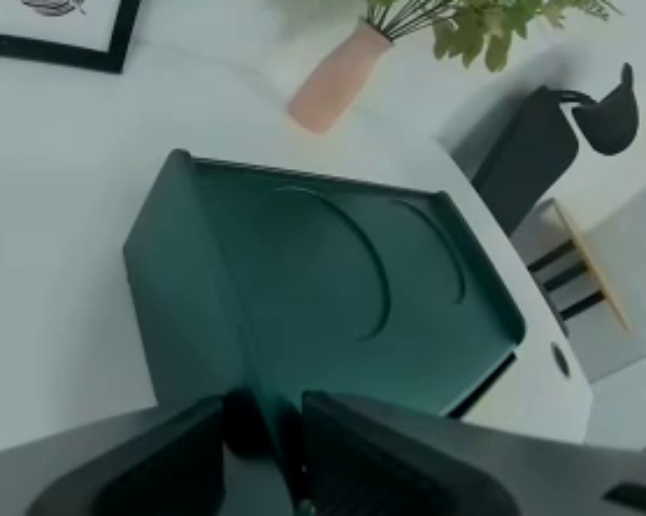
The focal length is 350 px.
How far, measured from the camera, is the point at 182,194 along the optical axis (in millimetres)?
127

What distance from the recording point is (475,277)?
0.273 m

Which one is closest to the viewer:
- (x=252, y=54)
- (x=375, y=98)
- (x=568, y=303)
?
(x=252, y=54)

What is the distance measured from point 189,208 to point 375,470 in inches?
4.17

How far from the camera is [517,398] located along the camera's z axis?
1.258ft

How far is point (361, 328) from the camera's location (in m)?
0.161

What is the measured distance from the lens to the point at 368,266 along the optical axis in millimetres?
186

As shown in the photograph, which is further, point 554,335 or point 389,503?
point 554,335

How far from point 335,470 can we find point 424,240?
18.1cm

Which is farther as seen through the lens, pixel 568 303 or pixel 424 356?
pixel 568 303

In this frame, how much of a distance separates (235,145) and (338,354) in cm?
21.3

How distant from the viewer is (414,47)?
0.469m

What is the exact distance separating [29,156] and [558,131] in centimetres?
104.1

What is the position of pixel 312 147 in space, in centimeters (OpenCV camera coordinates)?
(-0.9, -11.9, 37.0)

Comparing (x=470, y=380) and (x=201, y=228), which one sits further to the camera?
(x=470, y=380)

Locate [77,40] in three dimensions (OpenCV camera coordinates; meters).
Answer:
(-0.180, -0.166, 0.195)

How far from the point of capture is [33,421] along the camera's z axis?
4.21 inches

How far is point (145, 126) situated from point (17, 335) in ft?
0.576

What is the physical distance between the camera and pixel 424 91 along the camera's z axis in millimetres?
577

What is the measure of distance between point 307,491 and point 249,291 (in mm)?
75

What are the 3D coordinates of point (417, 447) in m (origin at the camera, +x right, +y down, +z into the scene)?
(0.022, 0.043, 0.077)

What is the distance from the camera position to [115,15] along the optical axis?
200 millimetres

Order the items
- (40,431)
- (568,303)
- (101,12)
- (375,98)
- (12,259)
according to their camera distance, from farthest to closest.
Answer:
1. (568,303)
2. (375,98)
3. (101,12)
4. (12,259)
5. (40,431)
